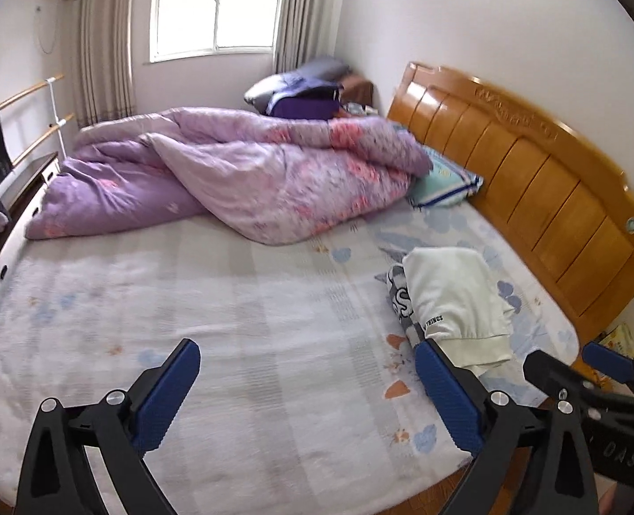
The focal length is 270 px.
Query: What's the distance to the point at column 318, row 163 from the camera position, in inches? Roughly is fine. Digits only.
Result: 33
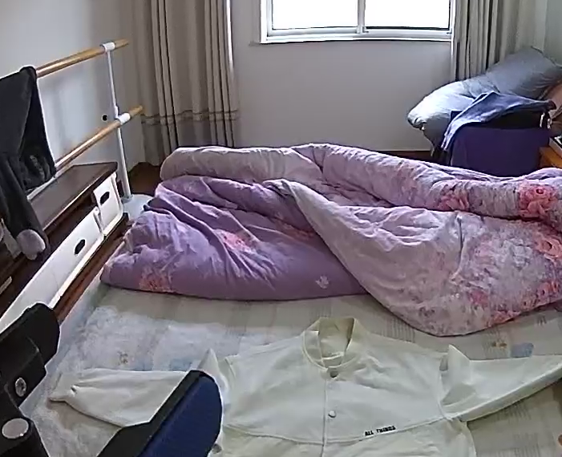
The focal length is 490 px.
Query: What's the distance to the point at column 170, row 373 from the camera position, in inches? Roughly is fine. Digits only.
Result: 42
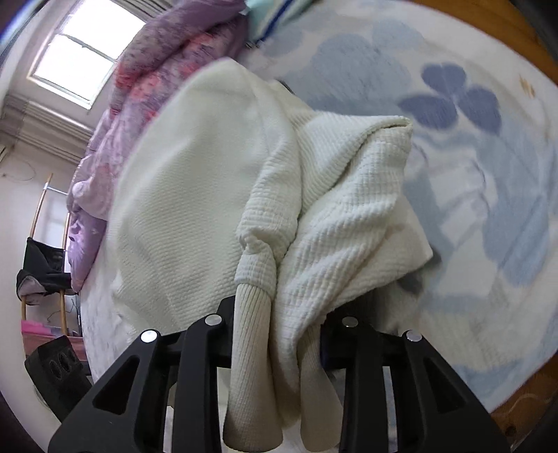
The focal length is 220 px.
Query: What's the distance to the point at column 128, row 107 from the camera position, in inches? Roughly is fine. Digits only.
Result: 16
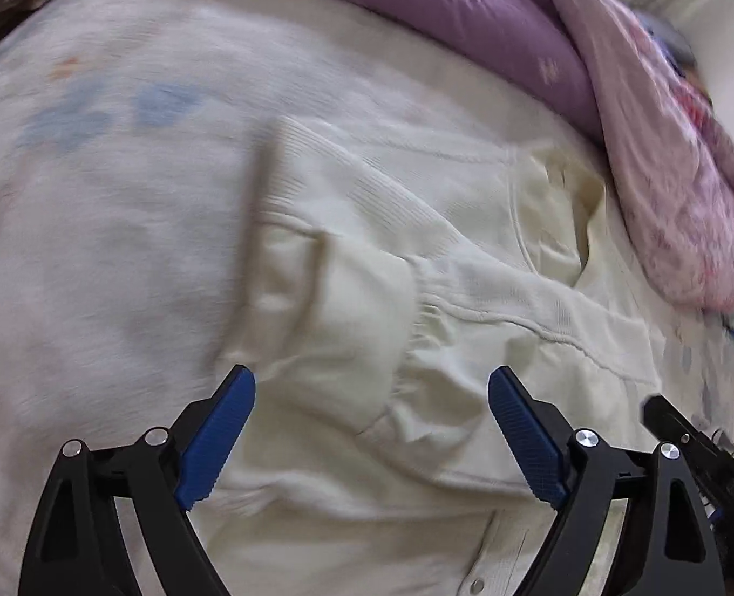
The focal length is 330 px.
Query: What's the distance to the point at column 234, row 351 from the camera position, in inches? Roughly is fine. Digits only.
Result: 6
